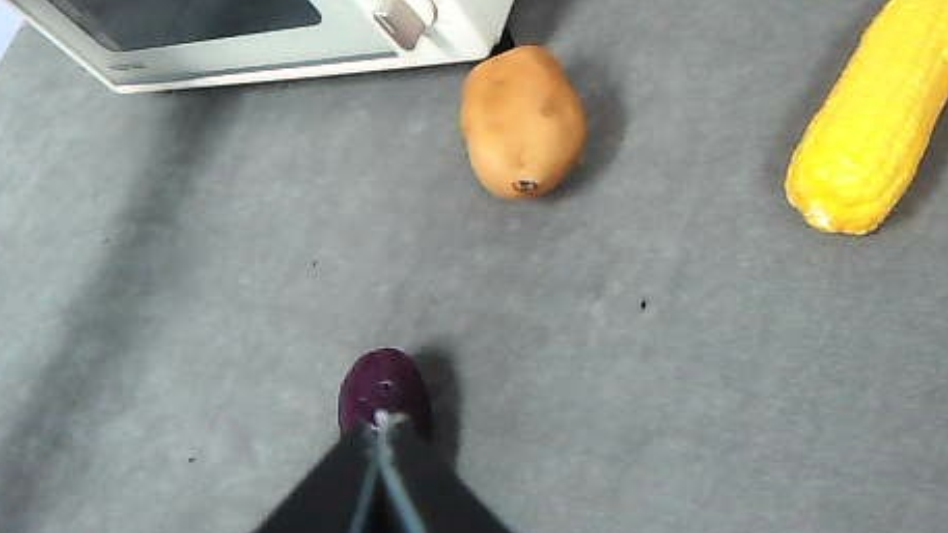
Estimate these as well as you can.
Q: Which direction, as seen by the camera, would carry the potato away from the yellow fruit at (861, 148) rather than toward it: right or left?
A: left
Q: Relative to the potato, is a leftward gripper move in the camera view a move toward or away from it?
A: away from
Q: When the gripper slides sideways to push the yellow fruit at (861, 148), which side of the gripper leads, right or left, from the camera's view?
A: right
